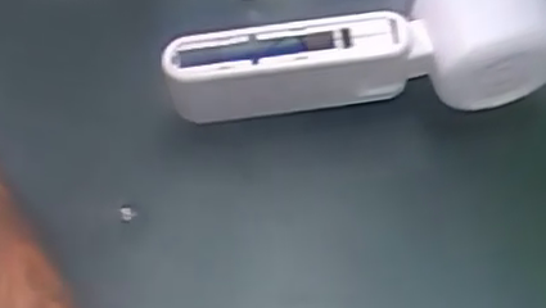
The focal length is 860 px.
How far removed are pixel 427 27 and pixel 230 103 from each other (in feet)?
0.291

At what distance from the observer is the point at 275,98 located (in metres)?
0.368

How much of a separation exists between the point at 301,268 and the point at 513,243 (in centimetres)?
8.8

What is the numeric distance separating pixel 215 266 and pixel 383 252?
0.071 m

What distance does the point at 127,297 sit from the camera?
359 millimetres

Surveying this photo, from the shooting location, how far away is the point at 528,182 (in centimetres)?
35.7

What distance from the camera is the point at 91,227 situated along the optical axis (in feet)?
1.194

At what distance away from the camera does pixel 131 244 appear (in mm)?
364

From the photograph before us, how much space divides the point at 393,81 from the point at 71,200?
148 millimetres

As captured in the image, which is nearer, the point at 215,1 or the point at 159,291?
the point at 159,291

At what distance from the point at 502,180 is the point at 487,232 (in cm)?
2.4

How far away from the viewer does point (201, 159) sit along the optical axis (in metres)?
0.370

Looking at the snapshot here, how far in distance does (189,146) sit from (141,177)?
24mm

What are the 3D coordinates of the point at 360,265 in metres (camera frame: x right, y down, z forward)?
(0.036, 0.046, 0.356)

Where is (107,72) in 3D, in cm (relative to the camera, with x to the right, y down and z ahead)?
(-8.9, -4.4, 46.5)

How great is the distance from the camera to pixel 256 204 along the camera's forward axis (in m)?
0.364

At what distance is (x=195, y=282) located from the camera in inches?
14.25

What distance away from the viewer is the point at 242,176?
1.204 ft

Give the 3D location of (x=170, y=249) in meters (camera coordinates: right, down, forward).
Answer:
(-0.044, 0.041, 0.364)
